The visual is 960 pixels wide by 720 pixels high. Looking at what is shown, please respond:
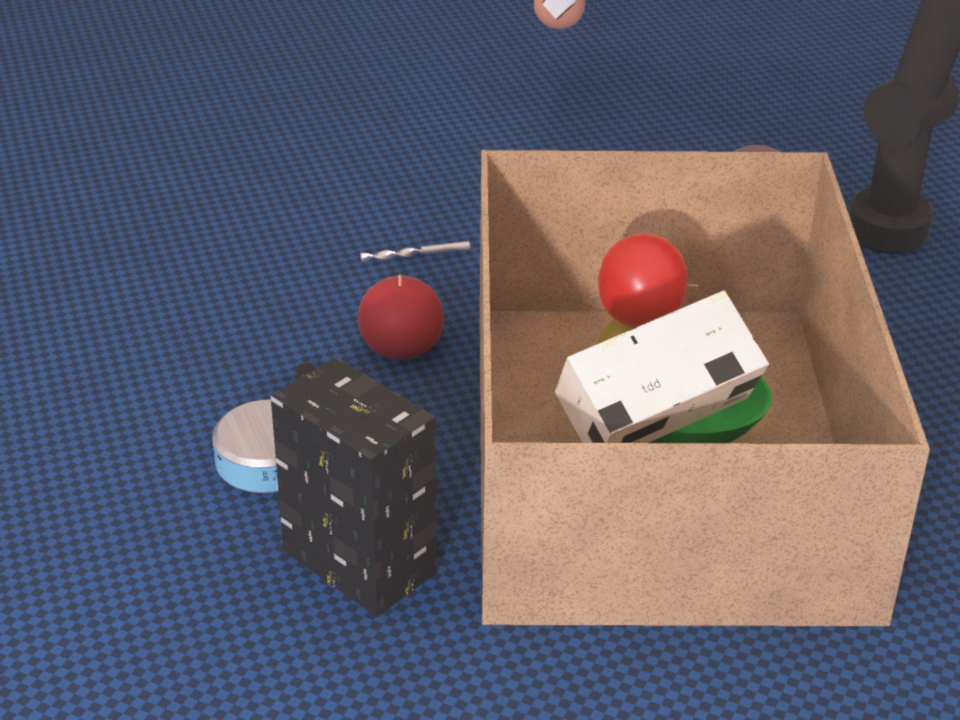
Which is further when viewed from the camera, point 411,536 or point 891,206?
point 891,206

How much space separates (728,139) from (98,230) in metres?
0.677

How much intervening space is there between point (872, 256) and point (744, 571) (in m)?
0.536

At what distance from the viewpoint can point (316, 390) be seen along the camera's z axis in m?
1.186

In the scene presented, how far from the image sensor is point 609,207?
1463 mm

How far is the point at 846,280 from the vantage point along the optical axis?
1.340 meters

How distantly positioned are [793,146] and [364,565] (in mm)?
818

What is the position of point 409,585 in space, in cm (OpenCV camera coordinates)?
(-5.3, 16.8, 123.4)

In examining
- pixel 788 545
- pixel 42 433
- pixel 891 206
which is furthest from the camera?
pixel 891 206

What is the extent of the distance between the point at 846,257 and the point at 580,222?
249mm

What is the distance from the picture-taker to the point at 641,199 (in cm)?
145.8

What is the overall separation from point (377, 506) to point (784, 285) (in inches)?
20.80

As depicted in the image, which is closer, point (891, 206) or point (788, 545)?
point (788, 545)

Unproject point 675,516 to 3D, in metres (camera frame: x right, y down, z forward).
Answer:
(0.136, 0.109, 1.152)

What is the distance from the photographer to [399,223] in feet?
5.426

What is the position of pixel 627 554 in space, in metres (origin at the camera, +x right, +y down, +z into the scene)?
(0.105, 0.138, 1.173)

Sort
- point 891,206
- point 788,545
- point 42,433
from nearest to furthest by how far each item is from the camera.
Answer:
point 788,545 < point 42,433 < point 891,206

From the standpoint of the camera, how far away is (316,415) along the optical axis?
1.163m

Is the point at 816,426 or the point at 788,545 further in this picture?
the point at 816,426

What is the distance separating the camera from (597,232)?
1478mm

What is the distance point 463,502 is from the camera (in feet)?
4.337

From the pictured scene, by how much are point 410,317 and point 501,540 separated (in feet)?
1.045

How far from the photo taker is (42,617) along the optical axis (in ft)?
3.989
